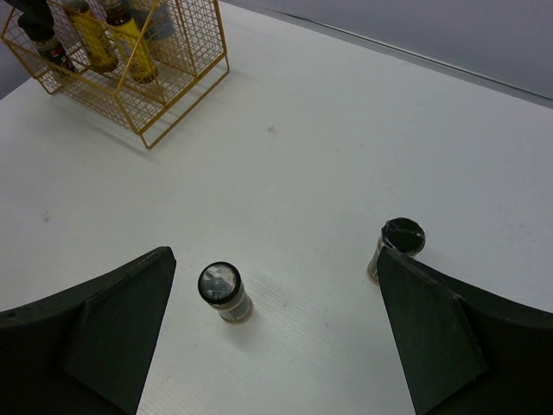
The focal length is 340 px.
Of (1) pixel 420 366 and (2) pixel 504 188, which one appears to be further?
(2) pixel 504 188

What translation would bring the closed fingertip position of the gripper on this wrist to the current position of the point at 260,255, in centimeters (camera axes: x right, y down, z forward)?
(-1.7, 4.2, 28.6)

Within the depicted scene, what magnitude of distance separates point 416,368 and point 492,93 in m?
0.59

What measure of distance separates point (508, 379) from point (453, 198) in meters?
0.45

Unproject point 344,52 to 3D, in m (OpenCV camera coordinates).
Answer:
(0.131, -0.285, 0.626)

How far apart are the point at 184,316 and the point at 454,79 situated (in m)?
0.56

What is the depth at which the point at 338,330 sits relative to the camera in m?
0.38

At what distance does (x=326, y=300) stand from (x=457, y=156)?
292 millimetres

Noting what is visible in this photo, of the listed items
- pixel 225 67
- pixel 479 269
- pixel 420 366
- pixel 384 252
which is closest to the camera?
pixel 420 366

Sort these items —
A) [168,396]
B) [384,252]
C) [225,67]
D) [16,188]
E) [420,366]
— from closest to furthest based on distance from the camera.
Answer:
[420,366] → [384,252] → [168,396] → [16,188] → [225,67]

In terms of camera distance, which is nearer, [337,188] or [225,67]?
[337,188]

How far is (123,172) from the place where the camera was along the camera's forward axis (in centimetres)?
51.6

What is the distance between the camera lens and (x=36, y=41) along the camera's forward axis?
1.647 ft

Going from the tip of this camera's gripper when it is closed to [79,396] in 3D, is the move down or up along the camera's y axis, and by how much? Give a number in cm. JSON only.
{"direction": "down", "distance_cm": 2.5}

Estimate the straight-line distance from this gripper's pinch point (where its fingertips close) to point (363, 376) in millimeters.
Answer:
280

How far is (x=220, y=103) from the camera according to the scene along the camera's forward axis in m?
0.58

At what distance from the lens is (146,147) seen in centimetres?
53.2

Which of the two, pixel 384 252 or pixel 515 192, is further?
pixel 515 192

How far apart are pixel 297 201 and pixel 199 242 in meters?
0.14

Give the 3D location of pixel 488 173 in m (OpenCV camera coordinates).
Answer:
(0.303, -0.046, 0.475)

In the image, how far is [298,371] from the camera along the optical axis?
0.36 metres

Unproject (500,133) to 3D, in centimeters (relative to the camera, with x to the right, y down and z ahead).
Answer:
(34.3, -11.0, 50.9)

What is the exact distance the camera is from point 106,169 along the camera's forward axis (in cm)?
52.2

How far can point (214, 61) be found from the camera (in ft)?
1.90

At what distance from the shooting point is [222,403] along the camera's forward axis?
354 millimetres

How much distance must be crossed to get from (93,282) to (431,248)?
411 millimetres

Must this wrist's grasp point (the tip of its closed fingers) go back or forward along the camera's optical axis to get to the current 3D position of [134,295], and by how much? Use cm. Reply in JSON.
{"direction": "back", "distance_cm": 3.9}
